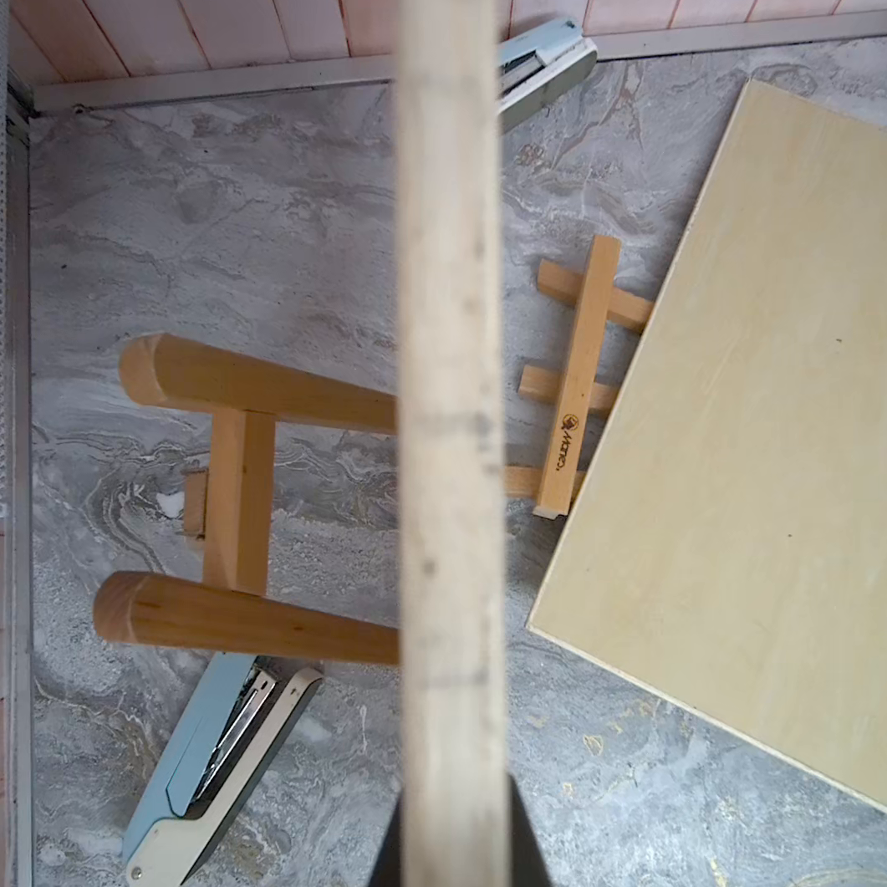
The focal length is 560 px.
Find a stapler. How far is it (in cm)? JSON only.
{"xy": [236, 725], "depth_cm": 36.0}
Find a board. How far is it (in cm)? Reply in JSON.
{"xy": [848, 421], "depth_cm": 35.8}
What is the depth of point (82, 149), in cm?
44.6
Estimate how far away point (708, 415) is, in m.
0.363
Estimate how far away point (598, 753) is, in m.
0.390
